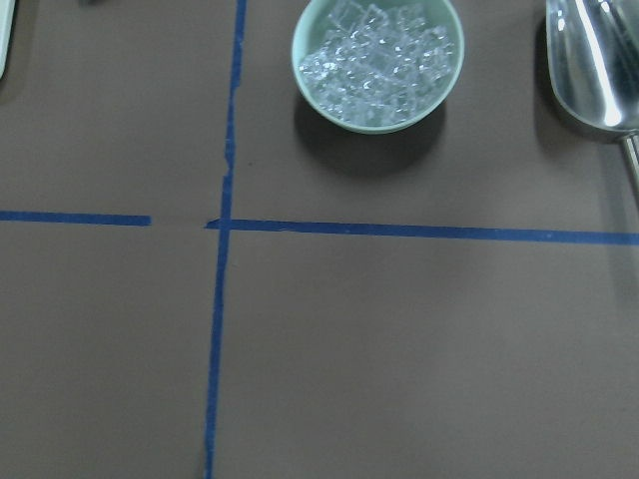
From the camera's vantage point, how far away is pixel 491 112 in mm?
405

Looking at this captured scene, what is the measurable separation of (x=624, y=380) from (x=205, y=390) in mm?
351

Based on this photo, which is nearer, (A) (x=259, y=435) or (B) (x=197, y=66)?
(A) (x=259, y=435)

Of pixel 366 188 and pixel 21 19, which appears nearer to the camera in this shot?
pixel 366 188

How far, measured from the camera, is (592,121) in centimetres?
36.6

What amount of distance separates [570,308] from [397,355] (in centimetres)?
14.7

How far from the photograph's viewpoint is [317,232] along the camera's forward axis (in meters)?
0.41

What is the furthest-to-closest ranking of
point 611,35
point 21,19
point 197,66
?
1. point 21,19
2. point 197,66
3. point 611,35

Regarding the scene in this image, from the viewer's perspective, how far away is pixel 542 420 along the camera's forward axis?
1.230 ft

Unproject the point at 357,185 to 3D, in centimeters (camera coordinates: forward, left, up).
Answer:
(41.3, -3.3, 4.7)

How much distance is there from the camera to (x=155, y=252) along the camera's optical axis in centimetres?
43.1

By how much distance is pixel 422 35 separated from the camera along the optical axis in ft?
1.25

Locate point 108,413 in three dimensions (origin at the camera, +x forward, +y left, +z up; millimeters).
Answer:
(421, 194, -161)

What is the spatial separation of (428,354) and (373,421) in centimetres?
7.3

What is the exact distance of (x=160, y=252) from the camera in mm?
431

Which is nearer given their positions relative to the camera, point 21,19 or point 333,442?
point 333,442

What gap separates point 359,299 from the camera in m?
0.40

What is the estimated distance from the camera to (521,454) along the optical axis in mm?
374

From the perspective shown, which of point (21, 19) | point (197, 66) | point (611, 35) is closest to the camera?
point (611, 35)

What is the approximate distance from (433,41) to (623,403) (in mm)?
331

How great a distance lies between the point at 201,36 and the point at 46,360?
0.34 metres

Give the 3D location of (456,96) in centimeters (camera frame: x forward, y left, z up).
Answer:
(41.1, -12.1, 12.6)

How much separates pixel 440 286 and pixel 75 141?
375 millimetres
